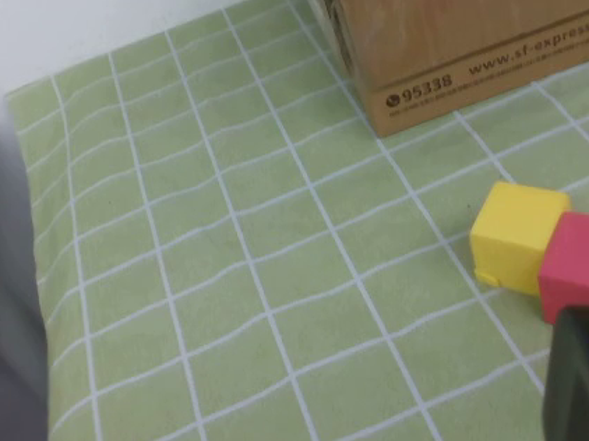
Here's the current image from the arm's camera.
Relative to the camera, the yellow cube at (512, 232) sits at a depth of 38 centimeters.
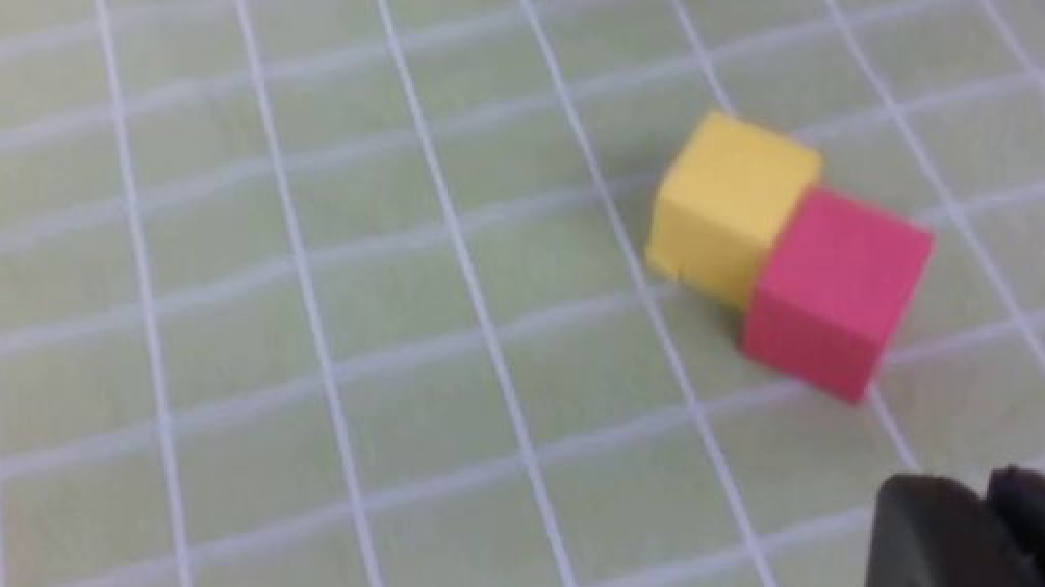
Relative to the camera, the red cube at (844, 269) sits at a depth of 33 centimeters.
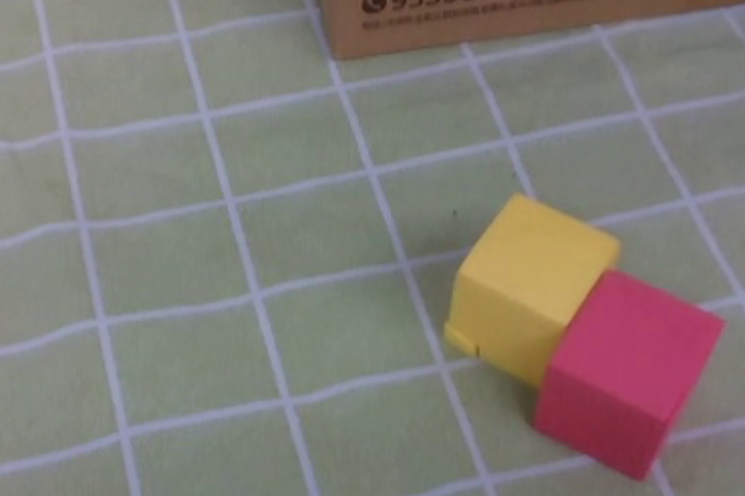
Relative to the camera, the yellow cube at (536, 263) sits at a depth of 35 centimeters.
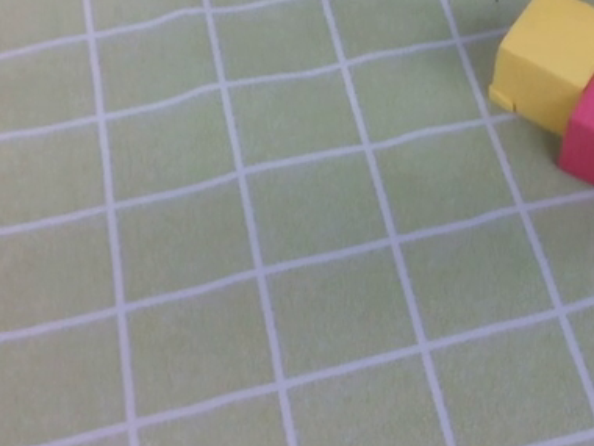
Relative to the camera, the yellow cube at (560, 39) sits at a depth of 35 centimeters.
